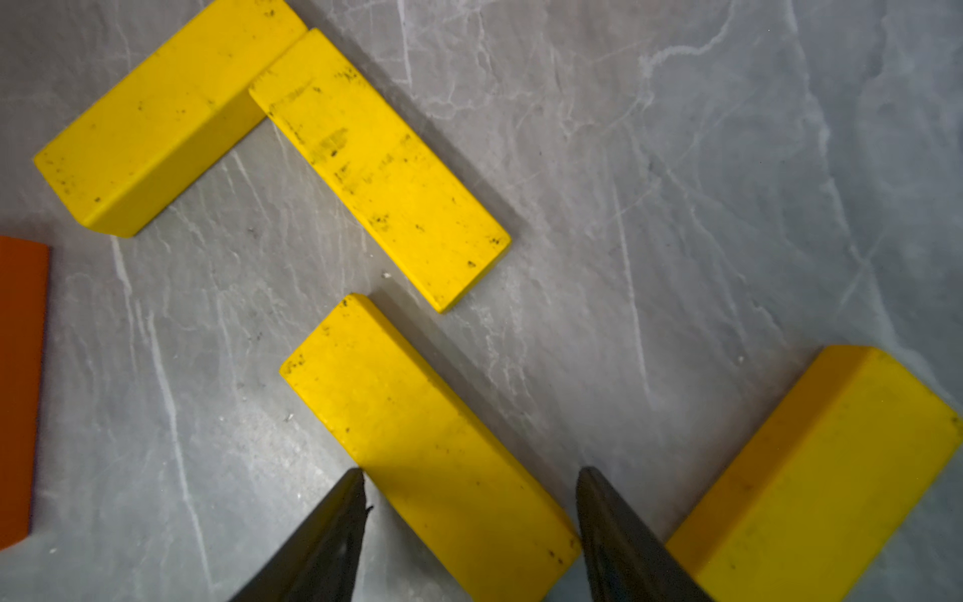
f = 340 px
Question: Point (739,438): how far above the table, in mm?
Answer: Its height is 0 mm.

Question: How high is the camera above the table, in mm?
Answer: It's 110 mm up.

